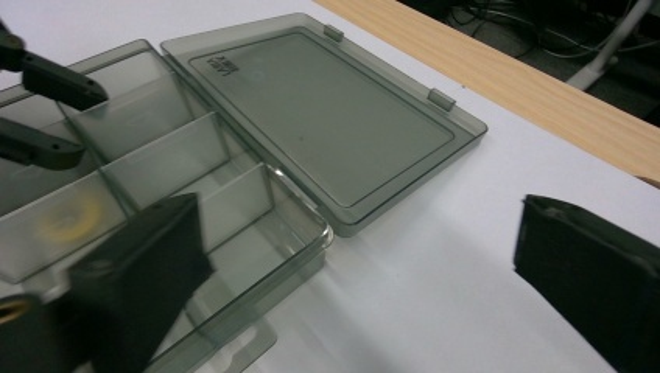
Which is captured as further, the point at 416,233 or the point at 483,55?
the point at 483,55

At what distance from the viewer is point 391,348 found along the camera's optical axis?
0.509 feet

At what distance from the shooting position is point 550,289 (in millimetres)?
84

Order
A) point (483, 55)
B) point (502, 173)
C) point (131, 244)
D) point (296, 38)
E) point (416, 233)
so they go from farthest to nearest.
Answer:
point (483, 55) > point (296, 38) > point (502, 173) > point (416, 233) > point (131, 244)

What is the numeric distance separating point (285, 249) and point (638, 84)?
162.9cm

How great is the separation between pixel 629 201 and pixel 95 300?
0.861 feet

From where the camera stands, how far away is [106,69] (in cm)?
22.4

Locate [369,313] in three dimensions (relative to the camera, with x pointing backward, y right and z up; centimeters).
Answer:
(-16.4, 2.0, -6.2)

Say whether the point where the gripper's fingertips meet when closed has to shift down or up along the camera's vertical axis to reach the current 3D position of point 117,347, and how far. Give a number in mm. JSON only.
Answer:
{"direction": "down", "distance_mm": 22}

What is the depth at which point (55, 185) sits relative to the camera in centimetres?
20.2

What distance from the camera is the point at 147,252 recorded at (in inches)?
2.61

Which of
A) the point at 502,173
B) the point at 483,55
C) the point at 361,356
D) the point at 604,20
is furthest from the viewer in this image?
the point at 604,20

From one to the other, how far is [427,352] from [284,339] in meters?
0.066

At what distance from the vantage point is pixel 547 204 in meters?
0.085

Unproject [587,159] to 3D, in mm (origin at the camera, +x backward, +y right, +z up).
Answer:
(-220, 169, 18)

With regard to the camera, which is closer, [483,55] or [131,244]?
[131,244]

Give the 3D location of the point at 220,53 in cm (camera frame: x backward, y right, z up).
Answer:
(-27.6, -8.9, 10.9)

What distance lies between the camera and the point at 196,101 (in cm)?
22.2

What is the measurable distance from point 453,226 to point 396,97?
112mm

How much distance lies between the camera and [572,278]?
77 mm

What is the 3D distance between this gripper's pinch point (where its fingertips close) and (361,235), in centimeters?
8.0

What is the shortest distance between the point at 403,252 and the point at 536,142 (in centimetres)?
12.9

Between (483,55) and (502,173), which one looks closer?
(502,173)

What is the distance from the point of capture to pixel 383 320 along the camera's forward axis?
0.532 feet

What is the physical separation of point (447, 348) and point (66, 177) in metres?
0.233

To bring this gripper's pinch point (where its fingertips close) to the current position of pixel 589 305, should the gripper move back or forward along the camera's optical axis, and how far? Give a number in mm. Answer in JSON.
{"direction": "back", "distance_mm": 39}

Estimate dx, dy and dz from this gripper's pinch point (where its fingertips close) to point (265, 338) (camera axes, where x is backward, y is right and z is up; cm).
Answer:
(-1.4, -3.3, -5.1)
